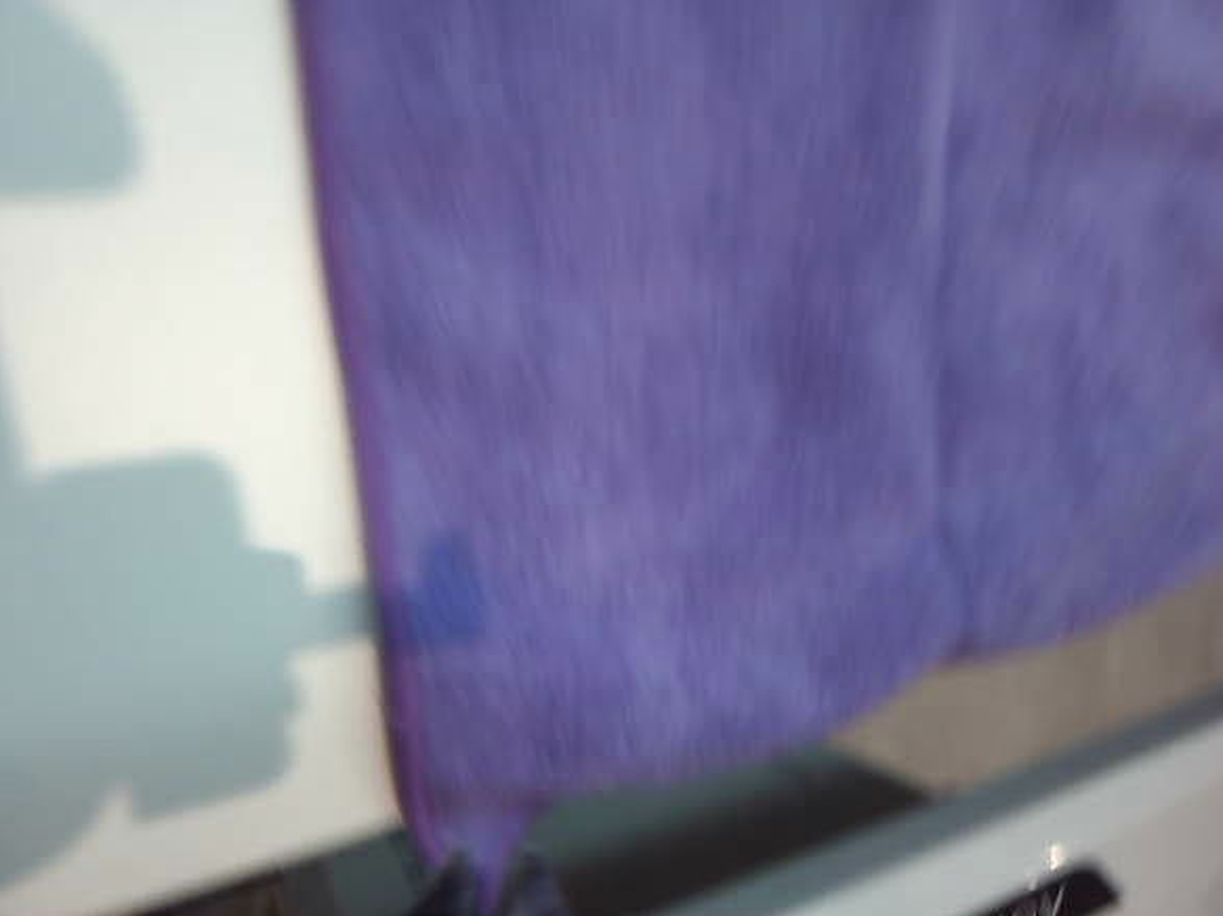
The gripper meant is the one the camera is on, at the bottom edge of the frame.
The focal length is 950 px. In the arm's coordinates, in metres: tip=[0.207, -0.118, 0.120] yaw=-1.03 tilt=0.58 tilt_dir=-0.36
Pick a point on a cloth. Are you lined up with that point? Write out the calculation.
Cloth: at (780, 358)
Spot straight below the gripper: (302, 630)
Offset right in the image ~ 0.108 m
Offset up in the image ~ 0.053 m
Image right, in the arm's axes = (cos(yaw), sin(yaw)) = (cos(-1.03), sin(-1.03)) = (0.515, -0.857)
Image up, in the arm's axes = (-sin(yaw), cos(yaw)) = (0.857, 0.515)
Move = offset right * image right + offset up * image up = 0.108 * (0.515, -0.857) + 0.053 * (0.857, 0.515) = (0.101, -0.065) m
Target = tip + move = (0.207, -0.118) + (0.101, -0.065) = (0.308, -0.183) m
Length of the move = sqrt(0.101**2 + (-0.065)**2) = 0.120 m
Lined up (within 0.02 m)? 0.120 >= 0.02, so no
